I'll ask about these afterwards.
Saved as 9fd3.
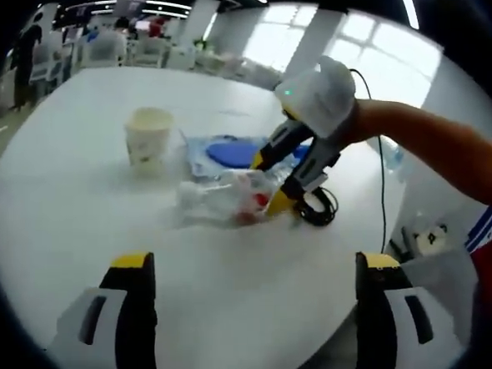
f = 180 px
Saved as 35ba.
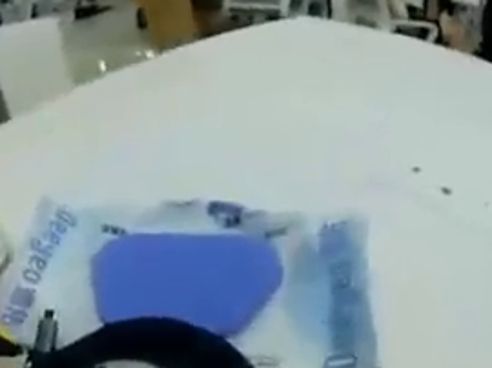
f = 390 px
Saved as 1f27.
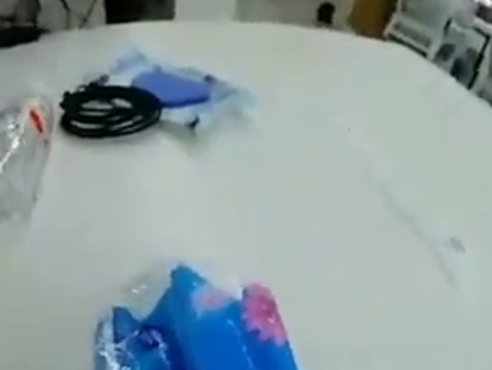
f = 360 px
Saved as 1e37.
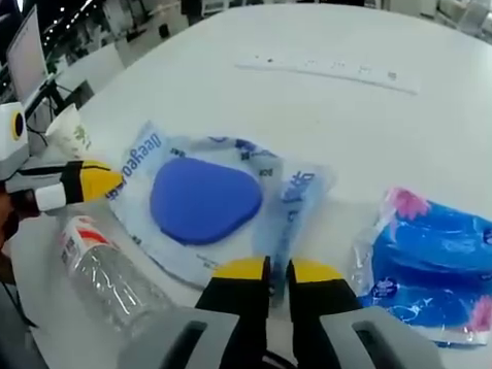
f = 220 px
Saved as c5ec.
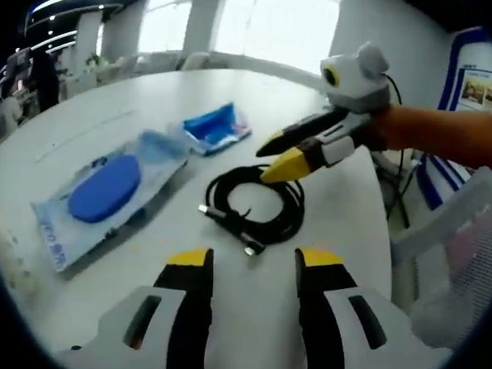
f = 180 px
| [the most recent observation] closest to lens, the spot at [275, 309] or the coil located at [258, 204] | the spot at [275, 309] |
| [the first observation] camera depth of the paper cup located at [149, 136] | 0.179m |
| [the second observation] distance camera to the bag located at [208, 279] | 0.198m |
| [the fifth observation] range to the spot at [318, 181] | 0.248m |
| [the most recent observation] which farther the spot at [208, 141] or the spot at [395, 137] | the spot at [208, 141] |
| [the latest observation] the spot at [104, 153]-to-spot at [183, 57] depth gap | 1.663m |
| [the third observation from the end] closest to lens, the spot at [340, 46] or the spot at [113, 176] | the spot at [113, 176] |
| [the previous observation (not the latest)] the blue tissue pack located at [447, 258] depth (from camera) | 0.081m |
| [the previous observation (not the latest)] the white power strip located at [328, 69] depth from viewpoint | 0.269m |
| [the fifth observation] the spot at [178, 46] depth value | 2.254m |
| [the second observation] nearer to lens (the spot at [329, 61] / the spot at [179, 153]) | the spot at [179, 153] |
